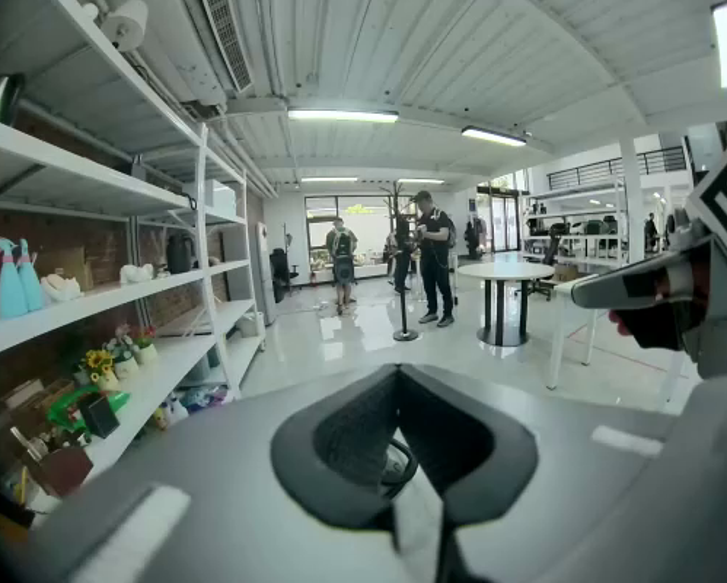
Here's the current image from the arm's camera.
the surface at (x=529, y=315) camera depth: 2.37 m
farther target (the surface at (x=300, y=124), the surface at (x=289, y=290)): The surface at (x=289, y=290)
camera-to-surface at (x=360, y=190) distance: 5.29 m
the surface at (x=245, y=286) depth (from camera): 3.02 m
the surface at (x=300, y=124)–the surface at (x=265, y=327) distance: 2.99 m
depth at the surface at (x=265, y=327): 3.20 m
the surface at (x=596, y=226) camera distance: 2.24 m
